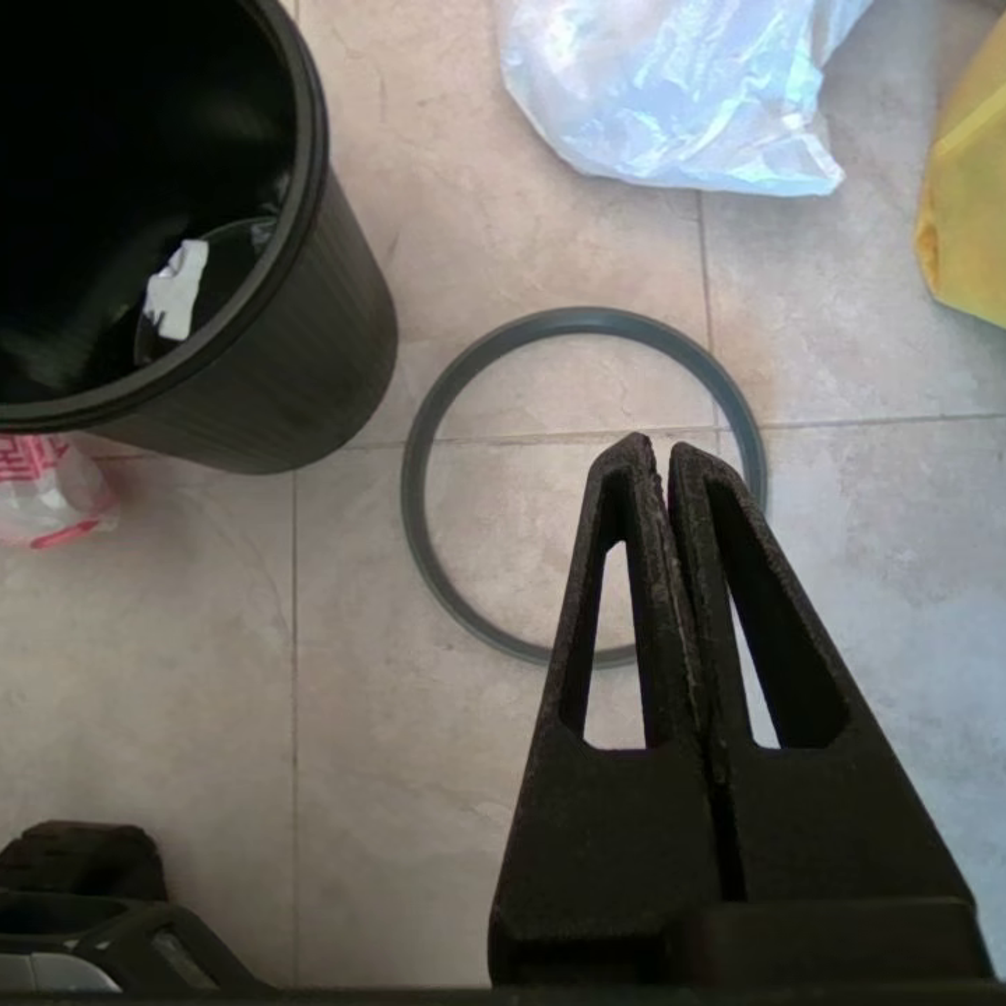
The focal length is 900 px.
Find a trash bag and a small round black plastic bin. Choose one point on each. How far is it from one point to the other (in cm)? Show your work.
Trash bag: at (661, 85), depth ≈ 56.9 cm
Small round black plastic bin: at (9, 141), depth ≈ 51.0 cm
Difference across the image ≈ 38.4 cm
Depth difference = 56.9 - 51.0 = 5.9 cm
Distance = √(difference across the image² + depth difference²) = √(38.4² + 5.9²) = 38.9 cm
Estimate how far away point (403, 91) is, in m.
0.674
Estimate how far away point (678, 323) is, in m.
0.647
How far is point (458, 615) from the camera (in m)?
0.619
